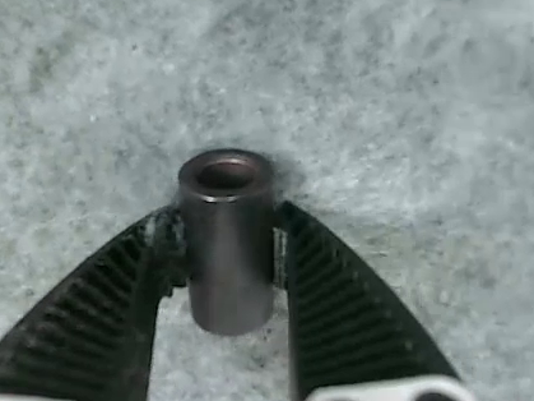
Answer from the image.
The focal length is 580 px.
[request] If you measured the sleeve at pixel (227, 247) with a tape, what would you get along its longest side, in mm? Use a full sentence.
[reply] Physically, the sleeve at pixel (227, 247) is about 38 mm in length.
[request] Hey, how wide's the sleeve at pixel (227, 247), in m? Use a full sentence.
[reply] The width across the sleeve at pixel (227, 247) works out to 0.017 m.
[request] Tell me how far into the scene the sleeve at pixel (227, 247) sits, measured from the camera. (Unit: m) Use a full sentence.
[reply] Seen from the camera, the sleeve at pixel (227, 247) lies at a depth of 0.106 m.
